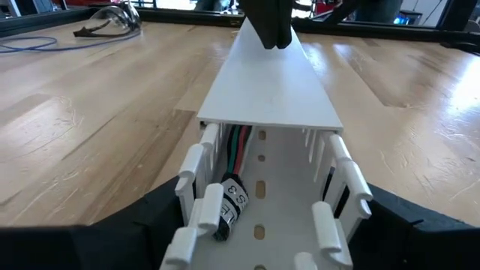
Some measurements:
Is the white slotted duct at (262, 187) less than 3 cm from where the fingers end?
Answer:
yep
